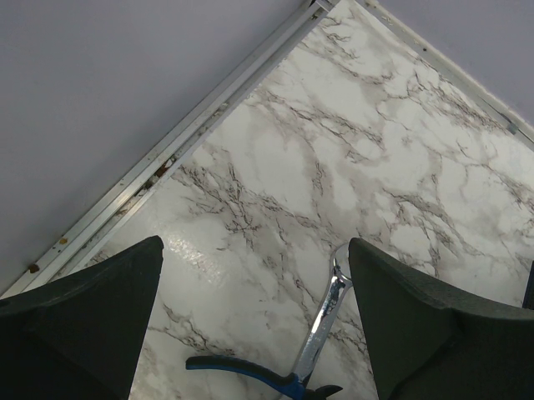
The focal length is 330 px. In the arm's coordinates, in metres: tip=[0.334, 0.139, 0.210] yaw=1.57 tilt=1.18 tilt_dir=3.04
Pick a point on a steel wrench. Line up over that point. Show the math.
Steel wrench: at (325, 320)
Spot straight below the gripper: (215, 277)
Error right in the image ≈ 0.117 m
Error up in the image ≈ -0.042 m
Image right, in the arm's axes = (cos(yaw), sin(yaw)) = (cos(1.57), sin(1.57)) = (0.001, 1.000)
Image up, in the arm's axes = (-sin(yaw), cos(yaw)) = (-1.000, 0.001)
Move = error right × image right + error up × image up = 0.117 × (0.001, 1.000) + (-0.042) × (-1.000, 0.001) = (0.042, 0.117) m
Target = tip + move = (0.334, 0.139) + (0.042, 0.117) = (0.376, 0.256) m
Length of the move = √(0.042² + 0.117²) = 0.124 m
Lined up before moving (within 0.02 m)? 0.124 ≥ 0.02, so no
